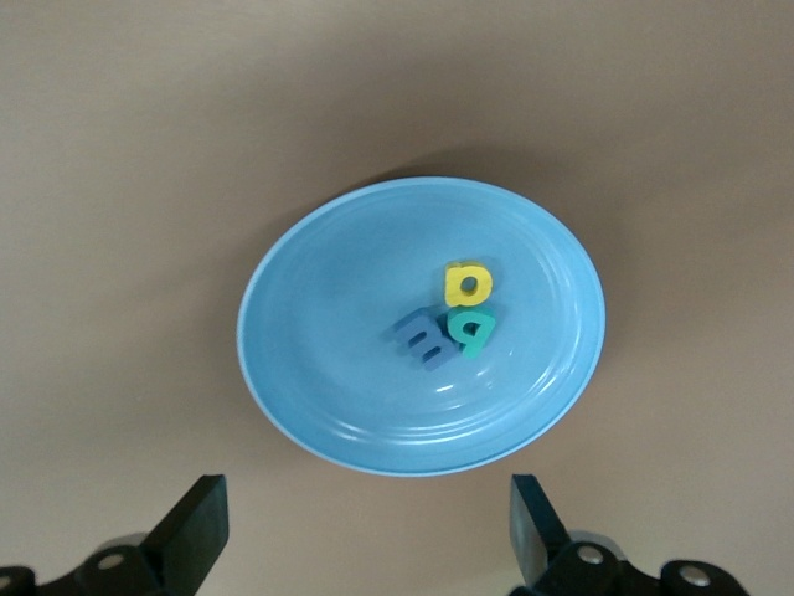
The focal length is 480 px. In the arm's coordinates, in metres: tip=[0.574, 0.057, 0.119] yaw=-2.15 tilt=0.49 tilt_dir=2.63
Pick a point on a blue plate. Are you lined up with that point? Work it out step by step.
Blue plate: at (362, 261)
Going straight down, the gripper lands at: (372, 302)
Offset right in the image ≈ -0.003 m
Offset up in the image ≈ 0.025 m
Image right, in the arm's axes = (cos(yaw), sin(yaw)) = (cos(-2.15), sin(-2.15)) = (-0.547, -0.837)
Image up, in the arm's axes = (-sin(yaw), cos(yaw)) = (0.837, -0.547)
Move = offset right * image right + offset up * image up = -0.003 * (-0.547, -0.837) + 0.025 * (0.837, -0.547) = (0.023, -0.011) m
Target = tip + move = (0.574, 0.057) + (0.023, -0.011) = (0.597, 0.046) m
Distance to move = sqrt(0.023^2 + (-0.011)^2) = 0.025 m
Lined up (within 0.02 m)? 0.025 >= 0.02, so no
